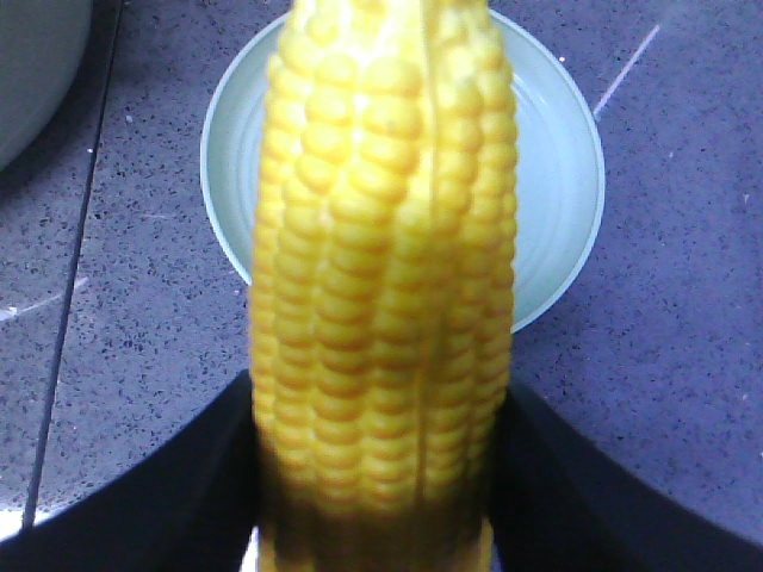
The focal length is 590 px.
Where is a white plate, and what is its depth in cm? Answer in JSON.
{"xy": [560, 178], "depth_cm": 30.9}
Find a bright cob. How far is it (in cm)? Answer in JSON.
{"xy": [383, 304], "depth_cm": 8.4}
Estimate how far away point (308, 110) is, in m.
0.08
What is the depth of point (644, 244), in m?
0.32
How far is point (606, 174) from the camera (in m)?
0.33
